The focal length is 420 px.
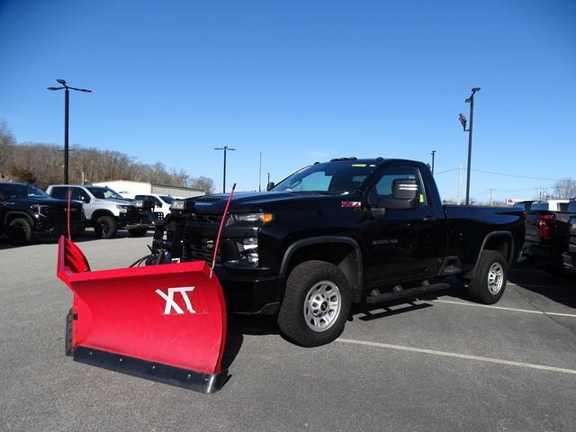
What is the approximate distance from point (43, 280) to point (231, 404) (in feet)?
18.0

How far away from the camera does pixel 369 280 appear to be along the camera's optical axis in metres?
4.68

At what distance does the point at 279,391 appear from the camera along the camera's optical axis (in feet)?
10.8

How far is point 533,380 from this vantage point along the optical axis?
371 centimetres

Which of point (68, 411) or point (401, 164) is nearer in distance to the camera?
point (68, 411)

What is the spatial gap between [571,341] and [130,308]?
4.78 meters

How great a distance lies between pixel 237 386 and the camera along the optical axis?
336 cm

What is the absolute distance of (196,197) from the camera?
15.2ft

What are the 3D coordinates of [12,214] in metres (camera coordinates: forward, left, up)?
(12.05, 7.88, 0.04)

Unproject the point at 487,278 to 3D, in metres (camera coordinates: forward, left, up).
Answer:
(6.28, -2.97, -0.93)

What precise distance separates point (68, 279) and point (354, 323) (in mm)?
3263

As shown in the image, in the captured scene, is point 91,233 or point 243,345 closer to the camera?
point 243,345

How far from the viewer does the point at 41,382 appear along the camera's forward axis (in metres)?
3.32

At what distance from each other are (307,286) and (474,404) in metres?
1.65

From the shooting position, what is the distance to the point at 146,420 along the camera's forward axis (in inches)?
111

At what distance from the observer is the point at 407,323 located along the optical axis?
5.28 metres

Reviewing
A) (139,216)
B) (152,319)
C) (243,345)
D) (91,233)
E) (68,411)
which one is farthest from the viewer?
(91,233)

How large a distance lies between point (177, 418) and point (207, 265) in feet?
3.41

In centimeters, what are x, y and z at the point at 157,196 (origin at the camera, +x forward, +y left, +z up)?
(2227, 691, 102)

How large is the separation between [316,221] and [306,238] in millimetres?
208

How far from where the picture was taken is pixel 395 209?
4680mm

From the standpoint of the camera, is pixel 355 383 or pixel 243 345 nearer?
pixel 355 383

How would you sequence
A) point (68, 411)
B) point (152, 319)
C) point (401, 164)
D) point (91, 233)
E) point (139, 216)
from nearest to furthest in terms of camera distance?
point (68, 411) → point (152, 319) → point (401, 164) → point (139, 216) → point (91, 233)
